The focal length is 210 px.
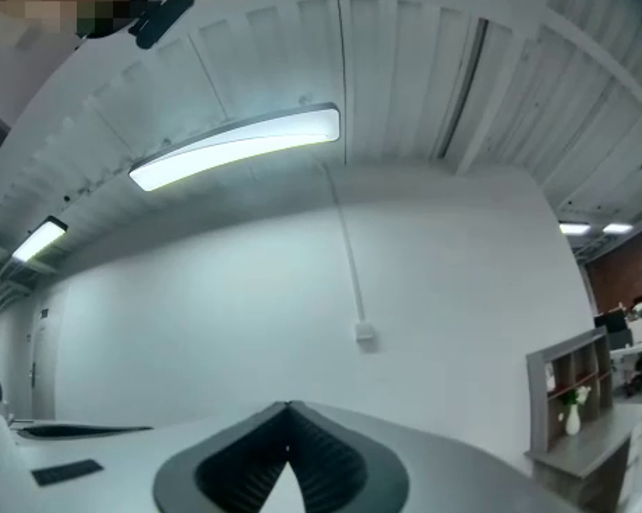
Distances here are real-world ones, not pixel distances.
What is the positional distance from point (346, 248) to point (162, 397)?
1528 mm

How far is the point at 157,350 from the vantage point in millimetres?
1044

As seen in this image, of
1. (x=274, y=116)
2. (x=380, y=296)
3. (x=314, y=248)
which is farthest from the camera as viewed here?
(x=314, y=248)

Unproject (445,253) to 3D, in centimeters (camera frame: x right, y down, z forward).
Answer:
(79.6, -4.2, 128.2)

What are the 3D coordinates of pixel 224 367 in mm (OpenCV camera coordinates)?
(-549, 626, 1005)

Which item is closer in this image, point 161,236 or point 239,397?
point 239,397

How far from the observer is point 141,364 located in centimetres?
99.7

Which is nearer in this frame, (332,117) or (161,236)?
(332,117)

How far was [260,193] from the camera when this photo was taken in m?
1.578

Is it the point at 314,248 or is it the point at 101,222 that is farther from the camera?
the point at 101,222

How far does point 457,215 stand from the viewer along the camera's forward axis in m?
1.415

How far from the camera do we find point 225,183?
5.238ft

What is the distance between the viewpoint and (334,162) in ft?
5.398

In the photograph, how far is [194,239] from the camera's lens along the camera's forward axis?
1.426 m

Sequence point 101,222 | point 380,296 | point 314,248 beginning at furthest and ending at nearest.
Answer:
point 101,222 > point 314,248 > point 380,296

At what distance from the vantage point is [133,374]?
3.153 feet

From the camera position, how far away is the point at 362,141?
1518mm

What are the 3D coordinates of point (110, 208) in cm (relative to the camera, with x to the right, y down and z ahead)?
(-188.2, -54.1, 139.4)

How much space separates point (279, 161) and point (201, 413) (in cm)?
179.5

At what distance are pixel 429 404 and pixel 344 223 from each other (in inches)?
46.44

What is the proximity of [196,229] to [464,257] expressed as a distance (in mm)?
1900

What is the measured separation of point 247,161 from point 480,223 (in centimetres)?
173.2

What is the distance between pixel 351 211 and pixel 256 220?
66.0 centimetres
